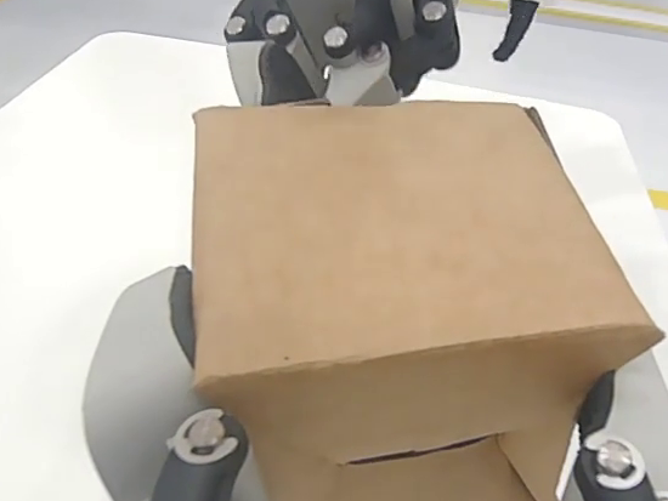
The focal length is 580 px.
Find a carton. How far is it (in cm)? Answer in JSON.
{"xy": [388, 246], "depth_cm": 10.7}
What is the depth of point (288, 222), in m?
0.110
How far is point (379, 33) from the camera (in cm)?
18.7
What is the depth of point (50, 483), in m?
0.270
